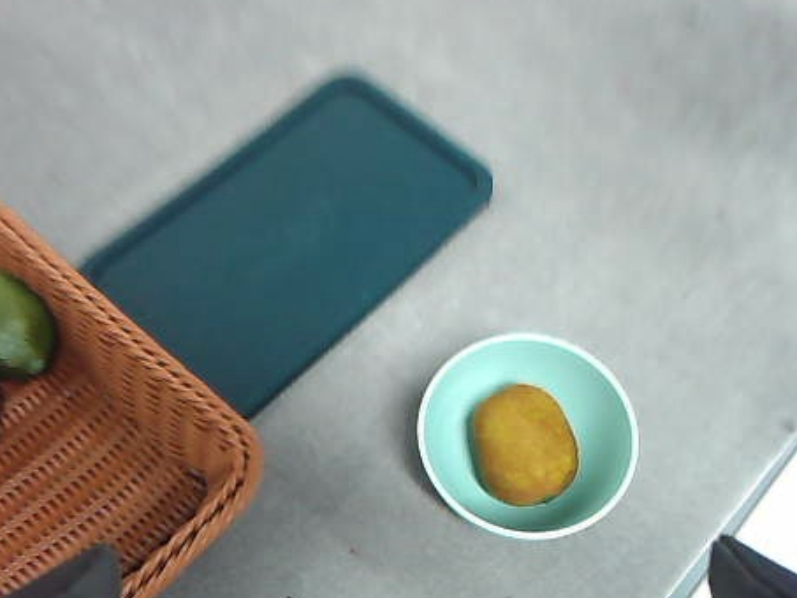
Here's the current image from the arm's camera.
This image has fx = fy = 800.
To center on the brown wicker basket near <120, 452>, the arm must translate left.
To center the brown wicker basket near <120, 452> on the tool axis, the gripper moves 17.6 cm left and 14.0 cm down.
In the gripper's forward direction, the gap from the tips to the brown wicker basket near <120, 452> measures 32.0 cm.
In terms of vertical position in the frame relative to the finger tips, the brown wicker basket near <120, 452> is further up.
